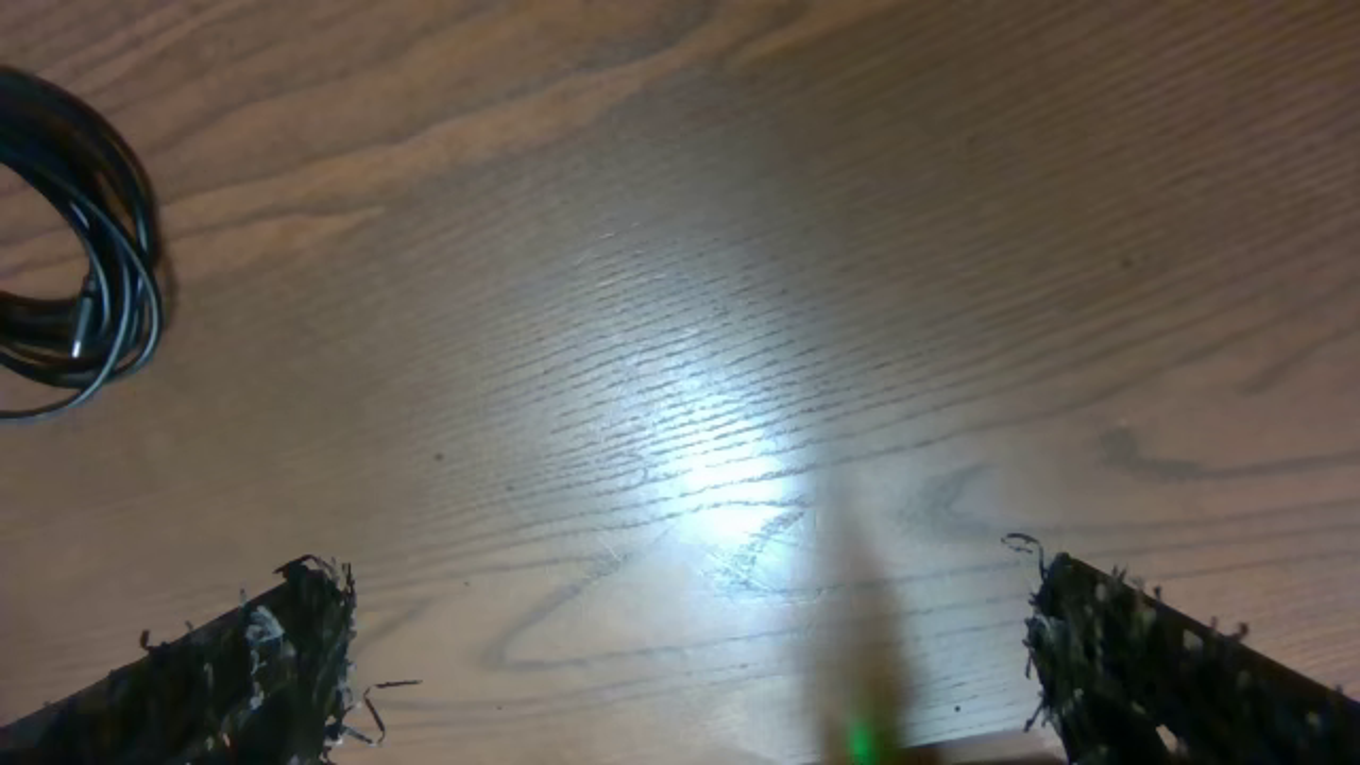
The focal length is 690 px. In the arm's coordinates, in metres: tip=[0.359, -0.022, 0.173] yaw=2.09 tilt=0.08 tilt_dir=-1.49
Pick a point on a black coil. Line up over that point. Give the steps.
Black coil: pixel (77, 341)
Going straight down, the gripper lands at: (712, 287)
Gap right in the image ≈ -0.263 m
Gap up in the image ≈ -0.027 m
Image right, in the arm's axes = (cos(yaw), sin(yaw)) = (cos(2.09), sin(2.09)) = (-0.496, 0.868)
Image up, in the arm's axes = (-sin(yaw), cos(yaw)) = (-0.868, -0.496)
Move = gap right · image right + gap up · image up = -0.263 · (-0.496, 0.868) + (-0.027) · (-0.868, -0.496) = (0.154, -0.215) m
New position = tip + move = (0.359, -0.022) + (0.154, -0.215) = (0.513, -0.237) m
Length of the move = √(0.154² + (-0.215)²) = 0.264 m
Lined up already (within 0.02 m)? 0.264 ≥ 0.02, so no
